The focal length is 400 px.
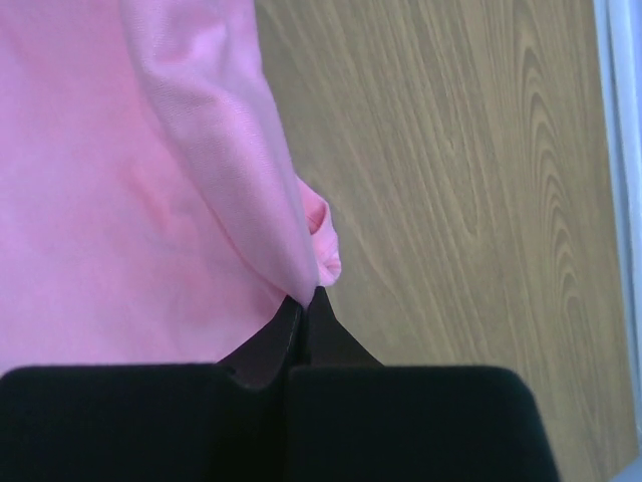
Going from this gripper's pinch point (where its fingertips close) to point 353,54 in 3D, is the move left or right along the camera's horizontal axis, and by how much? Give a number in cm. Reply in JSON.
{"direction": "right", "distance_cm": 2.2}

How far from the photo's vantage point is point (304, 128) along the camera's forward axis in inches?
8.59

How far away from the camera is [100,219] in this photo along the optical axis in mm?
185

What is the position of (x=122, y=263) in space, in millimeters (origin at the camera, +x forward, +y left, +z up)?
(192, 97, -10)

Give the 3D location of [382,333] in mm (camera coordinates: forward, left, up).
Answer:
(272, -41, -61)

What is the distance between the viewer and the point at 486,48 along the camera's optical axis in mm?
248

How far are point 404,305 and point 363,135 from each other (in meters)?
0.118

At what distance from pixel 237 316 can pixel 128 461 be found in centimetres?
18.2

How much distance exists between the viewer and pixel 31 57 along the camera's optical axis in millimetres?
164

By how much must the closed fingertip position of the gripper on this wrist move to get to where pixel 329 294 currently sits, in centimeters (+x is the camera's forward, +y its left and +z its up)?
(10.0, -0.9, -1.2)

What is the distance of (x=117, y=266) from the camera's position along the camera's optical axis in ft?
0.627

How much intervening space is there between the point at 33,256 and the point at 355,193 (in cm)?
16.7

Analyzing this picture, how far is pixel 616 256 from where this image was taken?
34.7 cm

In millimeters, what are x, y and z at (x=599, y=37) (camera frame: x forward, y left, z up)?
(281, -198, 148)

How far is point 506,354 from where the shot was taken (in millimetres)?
324

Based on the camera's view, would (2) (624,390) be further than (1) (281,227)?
Yes

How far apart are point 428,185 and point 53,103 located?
20.6 cm

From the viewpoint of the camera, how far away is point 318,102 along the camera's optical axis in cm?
21.8

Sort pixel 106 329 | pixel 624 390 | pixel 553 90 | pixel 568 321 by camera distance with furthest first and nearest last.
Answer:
pixel 624 390
pixel 568 321
pixel 553 90
pixel 106 329

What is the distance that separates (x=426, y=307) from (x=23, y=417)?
0.883 ft

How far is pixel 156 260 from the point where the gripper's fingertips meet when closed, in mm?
91

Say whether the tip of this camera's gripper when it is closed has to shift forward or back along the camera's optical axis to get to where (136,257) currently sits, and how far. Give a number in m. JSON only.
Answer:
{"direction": "forward", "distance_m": 0.044}

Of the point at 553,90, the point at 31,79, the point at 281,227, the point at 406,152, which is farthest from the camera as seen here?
the point at 553,90

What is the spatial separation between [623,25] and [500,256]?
7.89 inches

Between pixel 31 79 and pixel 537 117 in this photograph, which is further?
pixel 537 117

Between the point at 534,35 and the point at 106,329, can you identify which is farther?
the point at 534,35

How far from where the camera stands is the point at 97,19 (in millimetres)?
168
